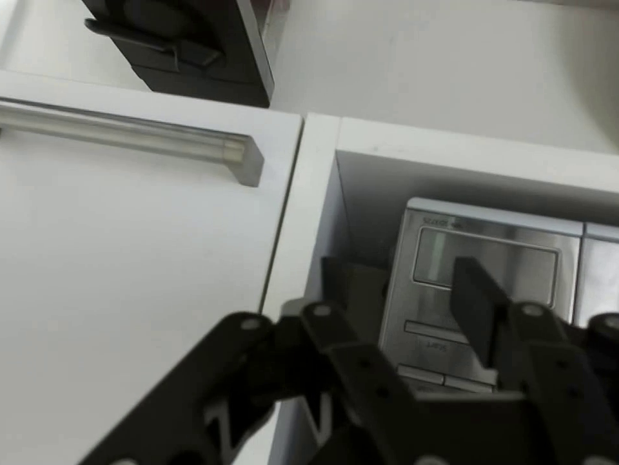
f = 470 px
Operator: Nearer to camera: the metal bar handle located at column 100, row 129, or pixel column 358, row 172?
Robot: the metal bar handle located at column 100, row 129
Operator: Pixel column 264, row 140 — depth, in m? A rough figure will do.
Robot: 0.26 m
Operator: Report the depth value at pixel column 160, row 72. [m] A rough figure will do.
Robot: 0.57 m
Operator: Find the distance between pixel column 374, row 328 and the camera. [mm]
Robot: 578 mm
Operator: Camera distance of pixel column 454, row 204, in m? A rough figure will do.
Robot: 0.25 m
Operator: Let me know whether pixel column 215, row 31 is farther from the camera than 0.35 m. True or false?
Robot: true
